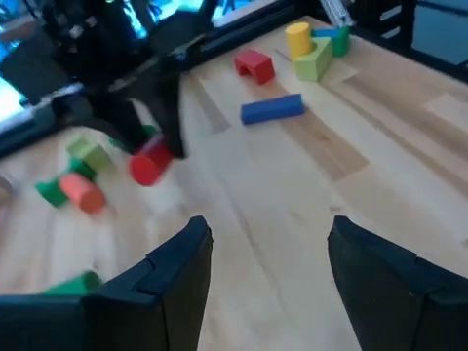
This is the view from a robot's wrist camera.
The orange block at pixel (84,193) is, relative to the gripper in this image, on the left.
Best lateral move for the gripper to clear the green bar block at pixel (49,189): right.
